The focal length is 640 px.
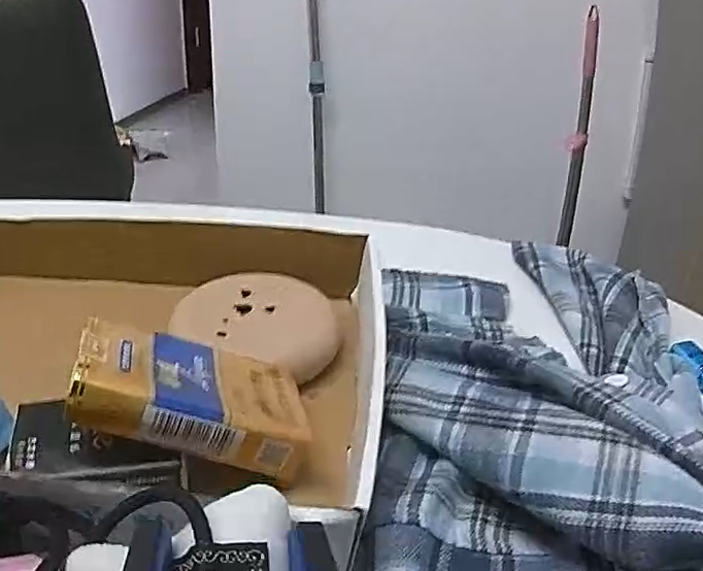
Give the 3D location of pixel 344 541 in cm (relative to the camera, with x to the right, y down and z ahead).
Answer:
(0.0, 7.4, 17.6)

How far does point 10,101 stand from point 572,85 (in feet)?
3.566

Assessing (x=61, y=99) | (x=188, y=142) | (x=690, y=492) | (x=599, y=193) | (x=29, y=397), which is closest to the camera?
(x=690, y=492)

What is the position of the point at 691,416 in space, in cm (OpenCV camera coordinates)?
(15.4, 5.1, 24.9)

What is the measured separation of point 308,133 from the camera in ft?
4.586

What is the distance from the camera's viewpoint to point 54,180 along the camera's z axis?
3.559 feet

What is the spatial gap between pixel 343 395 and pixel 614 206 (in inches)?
48.71

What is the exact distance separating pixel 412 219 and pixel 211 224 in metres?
1.145

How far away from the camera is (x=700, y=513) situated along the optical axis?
0.550ft

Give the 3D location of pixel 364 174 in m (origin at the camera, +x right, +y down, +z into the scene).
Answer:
(0.034, -0.249, 1.419)

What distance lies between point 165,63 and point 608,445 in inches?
159.04

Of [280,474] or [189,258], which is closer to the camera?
[280,474]

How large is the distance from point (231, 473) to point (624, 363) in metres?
0.201

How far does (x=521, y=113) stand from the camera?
1290 mm

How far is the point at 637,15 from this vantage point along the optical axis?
1135 millimetres

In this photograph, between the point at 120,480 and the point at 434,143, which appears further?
the point at 434,143

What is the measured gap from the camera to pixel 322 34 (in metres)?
1.291

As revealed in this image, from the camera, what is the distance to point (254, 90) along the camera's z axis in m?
1.373

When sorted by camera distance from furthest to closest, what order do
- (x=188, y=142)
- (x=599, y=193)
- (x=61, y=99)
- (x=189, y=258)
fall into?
(x=188, y=142), (x=599, y=193), (x=61, y=99), (x=189, y=258)

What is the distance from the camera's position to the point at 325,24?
1.280 m

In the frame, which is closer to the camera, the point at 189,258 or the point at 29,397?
the point at 29,397

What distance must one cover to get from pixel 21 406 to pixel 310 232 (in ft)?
0.555

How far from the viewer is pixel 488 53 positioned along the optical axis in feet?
4.091
